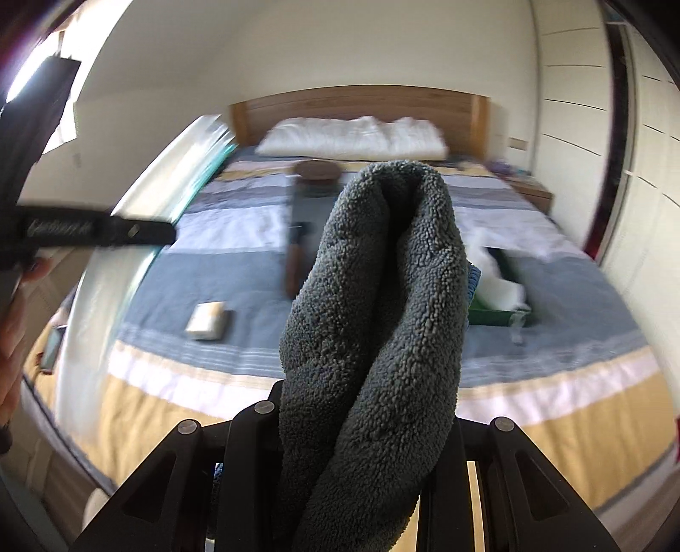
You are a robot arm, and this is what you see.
Camera-wise, the folded grey terry towel seen at 374,297 or the pale sheet seen at 157,185, which is closer? Reply in plain English. -> Comparing how far the folded grey terry towel seen at 374,297 and the pale sheet seen at 157,185 are from the camera, the nearer is the folded grey terry towel.
Find the distance between the spot at pixel 252,222 and the camera. Reply in plain English. -> The depth of the spot at pixel 252,222 is 77.6 centimetres.
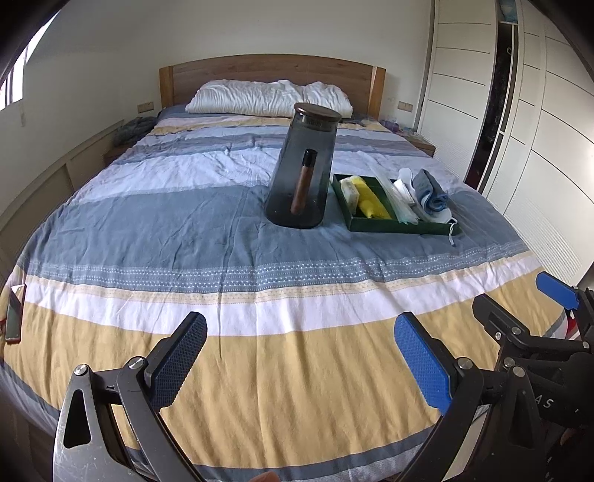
Find the distance between the yellow cloth seen at 371,200 and the camera. Reply in plain English. -> The depth of the yellow cloth seen at 371,200 is 48.4 centimetres.
